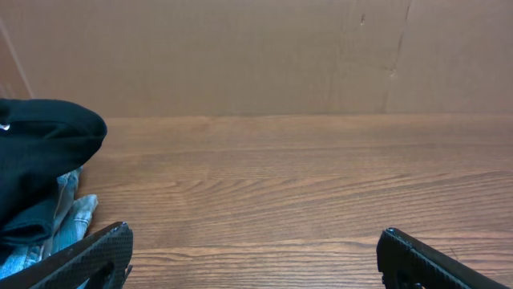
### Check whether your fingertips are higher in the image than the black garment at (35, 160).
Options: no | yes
no

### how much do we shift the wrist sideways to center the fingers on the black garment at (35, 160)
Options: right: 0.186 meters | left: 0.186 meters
left: 0.186 meters

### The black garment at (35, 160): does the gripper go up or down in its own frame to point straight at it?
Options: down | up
down

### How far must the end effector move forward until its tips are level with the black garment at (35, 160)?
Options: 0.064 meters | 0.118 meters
0.118 meters

